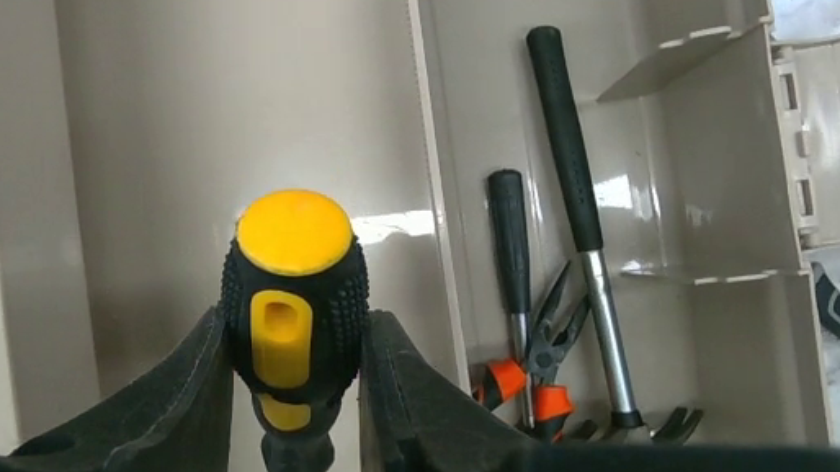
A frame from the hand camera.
[request] The yellow-and-black rubber-grip screwdriver at x=293, y=237 closer than 0.03 metres to the fingertips?
[reply] Nope.
